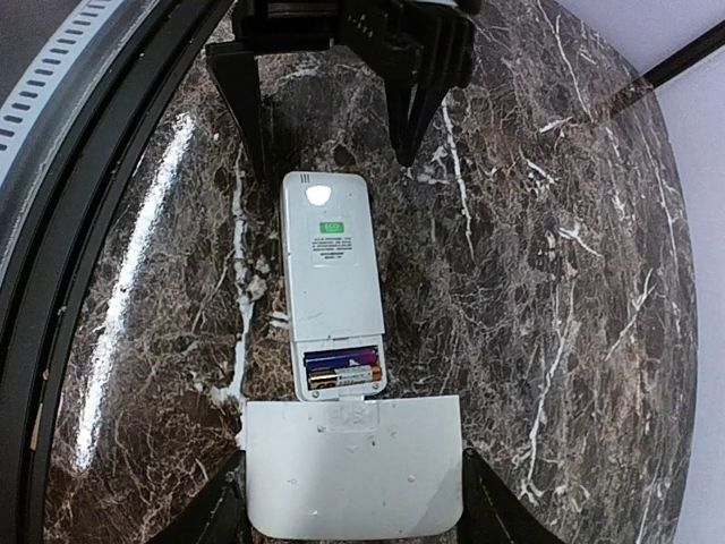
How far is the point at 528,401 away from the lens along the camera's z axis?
0.27 m

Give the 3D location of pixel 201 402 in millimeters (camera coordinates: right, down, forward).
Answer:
(-84, 72, 197)

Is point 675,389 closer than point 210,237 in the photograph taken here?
No

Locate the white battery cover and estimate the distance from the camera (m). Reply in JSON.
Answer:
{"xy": [354, 465], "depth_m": 0.085}

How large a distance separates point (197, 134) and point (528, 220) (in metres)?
0.27

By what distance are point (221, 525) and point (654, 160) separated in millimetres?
680

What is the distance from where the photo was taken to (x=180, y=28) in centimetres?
24.0

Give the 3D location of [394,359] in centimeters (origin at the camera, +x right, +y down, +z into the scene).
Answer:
(2.7, 5.5, 24.3)

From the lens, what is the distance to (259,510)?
81 millimetres

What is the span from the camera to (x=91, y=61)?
20.8cm

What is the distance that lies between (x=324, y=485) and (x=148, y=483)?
156 mm

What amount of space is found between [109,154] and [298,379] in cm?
18.3

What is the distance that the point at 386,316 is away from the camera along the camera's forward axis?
247mm

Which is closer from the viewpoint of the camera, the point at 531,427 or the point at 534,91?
the point at 531,427

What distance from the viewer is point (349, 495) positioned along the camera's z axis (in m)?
0.08

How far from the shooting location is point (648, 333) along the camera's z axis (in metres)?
0.36

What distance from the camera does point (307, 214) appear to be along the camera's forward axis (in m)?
0.23

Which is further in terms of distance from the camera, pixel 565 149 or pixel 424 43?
pixel 565 149

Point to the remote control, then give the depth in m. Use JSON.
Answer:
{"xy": [331, 262], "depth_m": 0.223}
